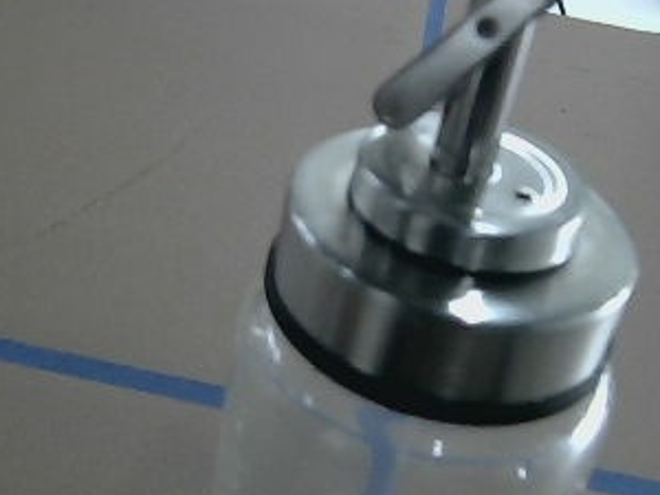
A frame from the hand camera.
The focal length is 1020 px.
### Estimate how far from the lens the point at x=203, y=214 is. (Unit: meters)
0.424 m.

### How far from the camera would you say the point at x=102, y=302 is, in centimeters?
36.8 cm.

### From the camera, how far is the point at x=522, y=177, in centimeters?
14.4 cm.

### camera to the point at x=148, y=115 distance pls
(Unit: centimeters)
48.1 cm.

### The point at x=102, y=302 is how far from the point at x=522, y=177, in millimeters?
252 mm.

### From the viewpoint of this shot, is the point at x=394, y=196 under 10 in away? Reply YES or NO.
YES.

